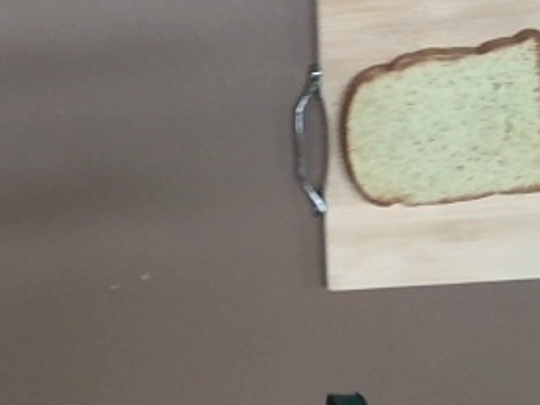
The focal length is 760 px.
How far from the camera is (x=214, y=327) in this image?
61.9 cm

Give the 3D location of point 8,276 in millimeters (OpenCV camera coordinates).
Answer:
(-209, 60, 589)

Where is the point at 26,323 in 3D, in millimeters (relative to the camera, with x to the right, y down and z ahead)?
(-198, 99, 604)

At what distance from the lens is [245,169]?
1.896 feet

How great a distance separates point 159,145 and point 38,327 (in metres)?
0.184

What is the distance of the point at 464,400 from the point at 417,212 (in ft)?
0.564

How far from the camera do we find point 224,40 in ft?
1.784

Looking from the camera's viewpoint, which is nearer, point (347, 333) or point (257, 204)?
point (257, 204)

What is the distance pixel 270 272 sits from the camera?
0.607 meters

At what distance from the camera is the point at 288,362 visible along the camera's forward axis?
2.082 feet

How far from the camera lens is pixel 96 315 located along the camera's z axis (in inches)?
23.89

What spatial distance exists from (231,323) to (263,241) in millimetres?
74

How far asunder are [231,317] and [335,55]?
0.223 m

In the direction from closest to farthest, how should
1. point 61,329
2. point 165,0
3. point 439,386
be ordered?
point 165,0 → point 61,329 → point 439,386

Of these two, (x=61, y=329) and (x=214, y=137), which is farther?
(x=61, y=329)

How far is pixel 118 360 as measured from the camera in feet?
2.041

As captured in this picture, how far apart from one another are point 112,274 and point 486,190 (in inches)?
11.34

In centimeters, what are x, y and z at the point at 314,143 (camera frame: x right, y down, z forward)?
(3.1, -4.5, 57.4)

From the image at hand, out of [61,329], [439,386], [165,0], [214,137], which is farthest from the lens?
[439,386]

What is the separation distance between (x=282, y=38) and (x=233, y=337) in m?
0.242

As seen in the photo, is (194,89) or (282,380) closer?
(194,89)

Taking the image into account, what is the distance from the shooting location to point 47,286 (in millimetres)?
595

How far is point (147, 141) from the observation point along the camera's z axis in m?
0.563
